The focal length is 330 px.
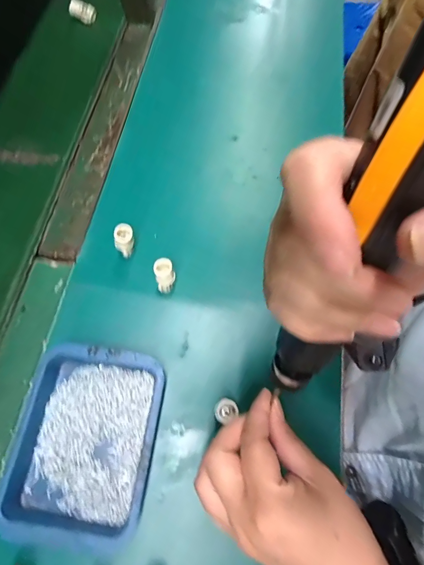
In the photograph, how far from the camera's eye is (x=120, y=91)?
1.604 feet

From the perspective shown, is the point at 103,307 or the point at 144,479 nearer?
the point at 144,479

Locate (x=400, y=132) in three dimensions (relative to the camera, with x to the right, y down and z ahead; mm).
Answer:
(51, -41, 90)

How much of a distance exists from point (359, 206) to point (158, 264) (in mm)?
256

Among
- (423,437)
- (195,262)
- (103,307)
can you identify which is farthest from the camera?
(195,262)

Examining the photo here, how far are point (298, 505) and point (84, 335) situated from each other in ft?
0.78

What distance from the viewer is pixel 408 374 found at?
0.810 feet

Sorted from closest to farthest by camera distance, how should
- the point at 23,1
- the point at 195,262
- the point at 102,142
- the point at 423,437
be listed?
the point at 423,437 < the point at 195,262 < the point at 102,142 < the point at 23,1

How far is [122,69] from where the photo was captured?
50.4 cm

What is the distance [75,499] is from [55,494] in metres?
0.02

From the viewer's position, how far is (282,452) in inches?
8.85

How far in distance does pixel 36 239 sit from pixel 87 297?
0.376ft

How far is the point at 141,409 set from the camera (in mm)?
319

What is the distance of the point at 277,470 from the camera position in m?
0.20

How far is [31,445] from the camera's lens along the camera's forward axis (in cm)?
30.4

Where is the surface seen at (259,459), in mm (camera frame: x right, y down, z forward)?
(30, 111, 207)

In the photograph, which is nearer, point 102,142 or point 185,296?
point 185,296

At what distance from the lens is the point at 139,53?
51.5 centimetres

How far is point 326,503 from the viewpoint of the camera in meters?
0.20

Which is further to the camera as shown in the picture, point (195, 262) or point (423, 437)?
point (195, 262)

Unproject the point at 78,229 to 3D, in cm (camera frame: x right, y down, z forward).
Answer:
(-15.7, -6.3, 39.2)

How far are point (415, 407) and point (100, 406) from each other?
0.26 metres

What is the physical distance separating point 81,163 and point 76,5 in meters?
0.33
